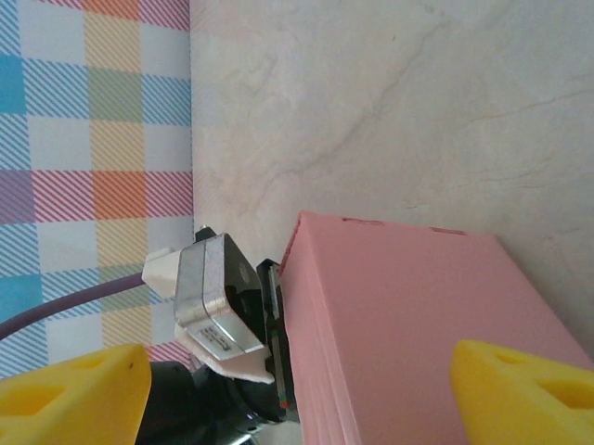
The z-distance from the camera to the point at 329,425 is 104 mm.
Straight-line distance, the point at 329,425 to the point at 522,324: 85 mm.
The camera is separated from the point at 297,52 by 332 mm.
